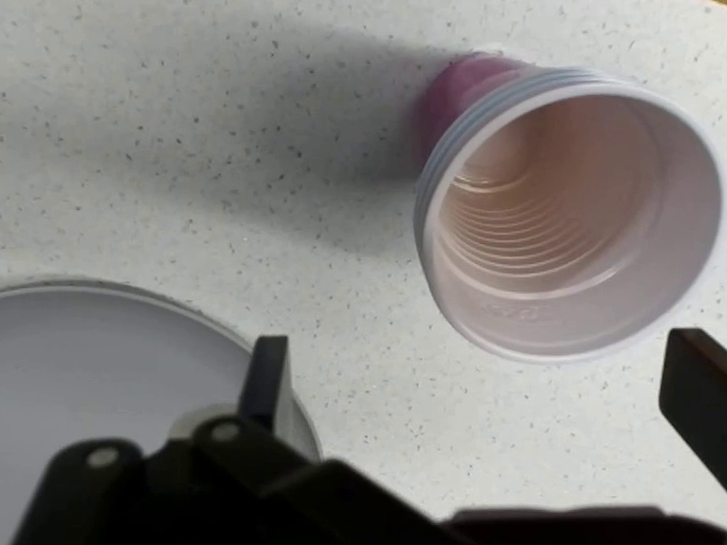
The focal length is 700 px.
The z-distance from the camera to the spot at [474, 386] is 40cm.
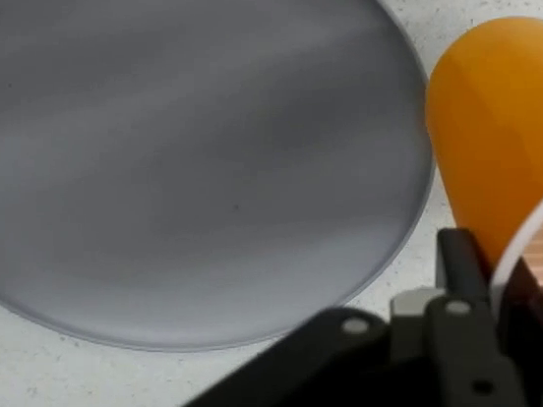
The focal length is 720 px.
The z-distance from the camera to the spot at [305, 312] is 44cm.
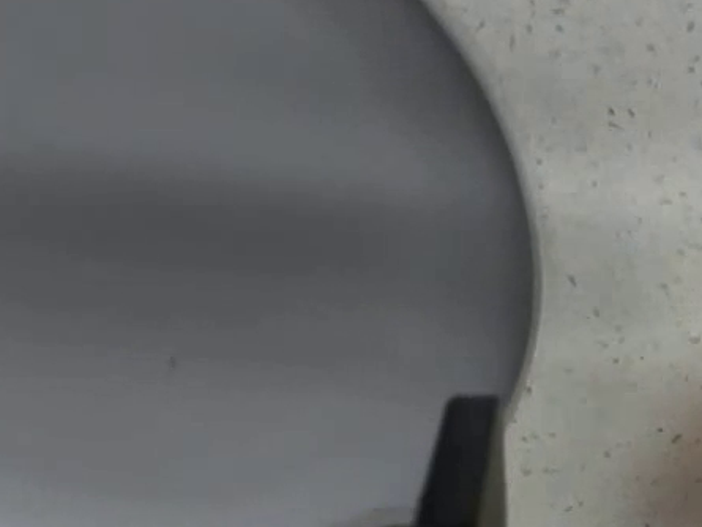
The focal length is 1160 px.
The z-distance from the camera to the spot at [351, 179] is 34cm.
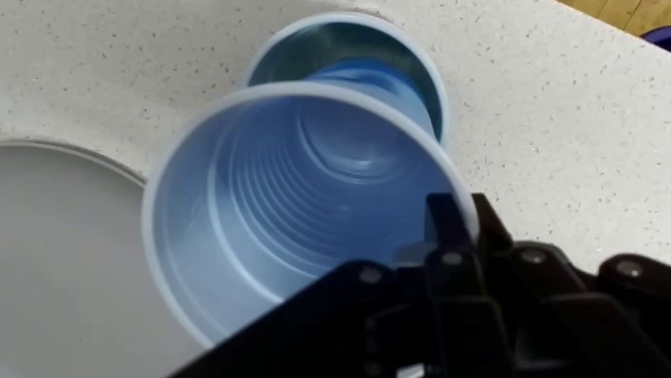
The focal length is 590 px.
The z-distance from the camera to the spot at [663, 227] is 39cm.
